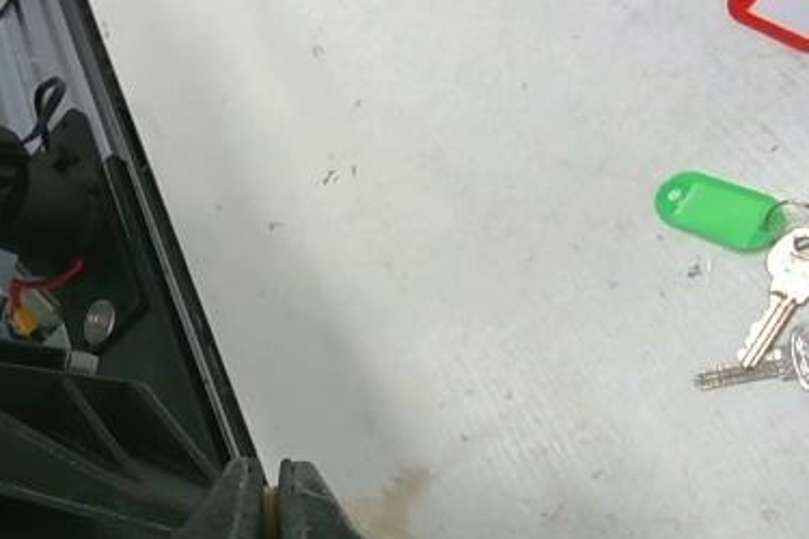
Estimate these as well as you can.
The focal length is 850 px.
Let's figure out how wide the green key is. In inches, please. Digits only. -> 0.9
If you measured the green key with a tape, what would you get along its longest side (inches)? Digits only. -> 1.9
